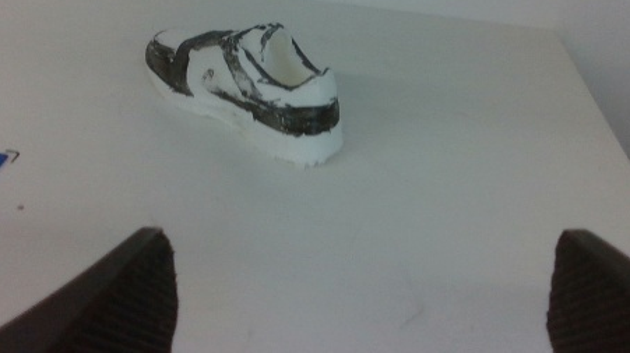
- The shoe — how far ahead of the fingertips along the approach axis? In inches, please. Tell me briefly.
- Along the gripper's pointing direction, the shoe lies ahead of the fingertips by 10.4 inches.
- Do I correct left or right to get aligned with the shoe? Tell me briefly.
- With respect to the fingers, the shoe is located on the left.
